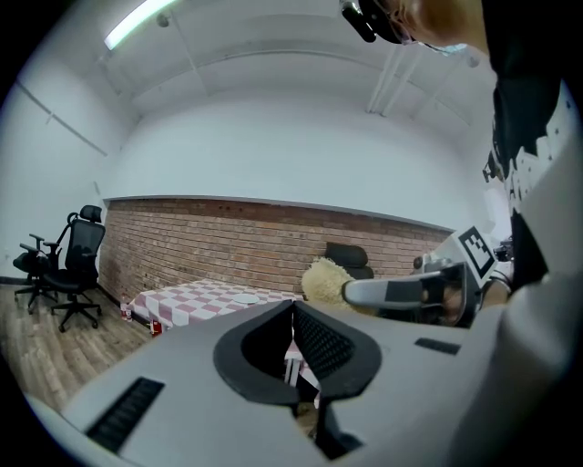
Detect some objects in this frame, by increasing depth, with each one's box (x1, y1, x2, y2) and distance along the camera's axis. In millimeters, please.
1. white plate: [232, 294, 260, 305]; 722 mm
2. black office chair: [324, 243, 374, 279]; 931 mm

